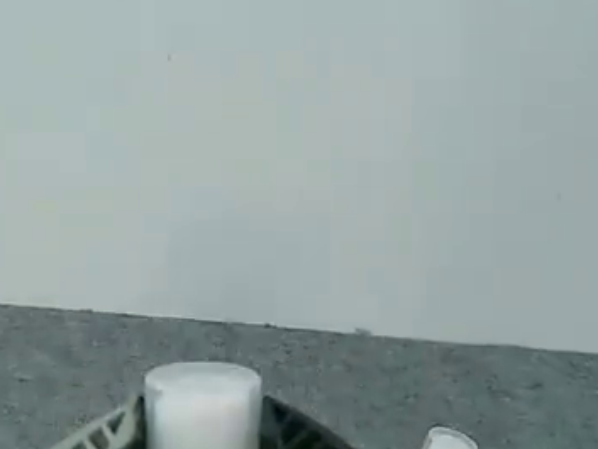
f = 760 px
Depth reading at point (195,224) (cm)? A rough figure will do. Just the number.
45
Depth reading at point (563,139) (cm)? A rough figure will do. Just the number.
47
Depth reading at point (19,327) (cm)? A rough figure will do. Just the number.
43
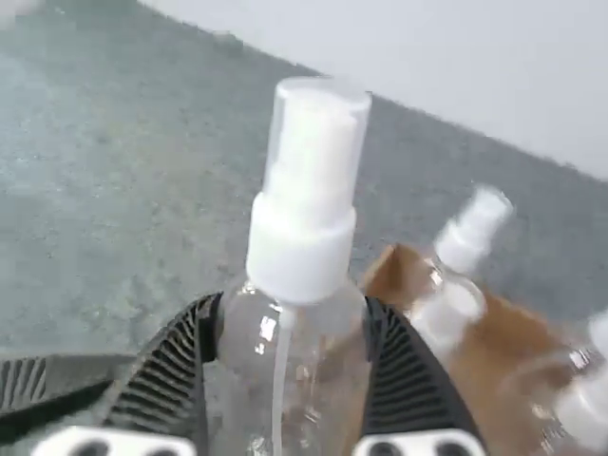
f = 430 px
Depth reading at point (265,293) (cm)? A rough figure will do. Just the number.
11
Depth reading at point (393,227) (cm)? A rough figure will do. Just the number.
47
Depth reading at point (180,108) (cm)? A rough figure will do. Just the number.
58
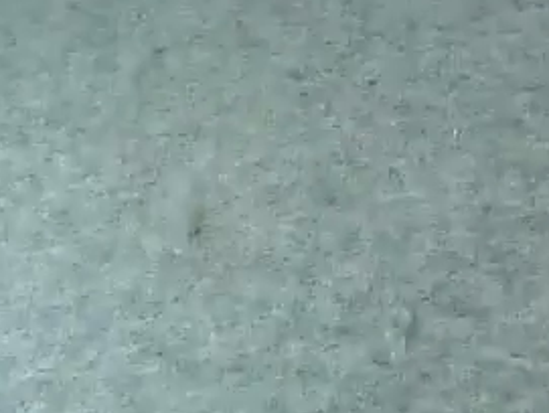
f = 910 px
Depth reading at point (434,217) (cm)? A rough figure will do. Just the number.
32
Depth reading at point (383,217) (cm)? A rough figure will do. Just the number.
32
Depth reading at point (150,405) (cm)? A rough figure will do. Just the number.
31
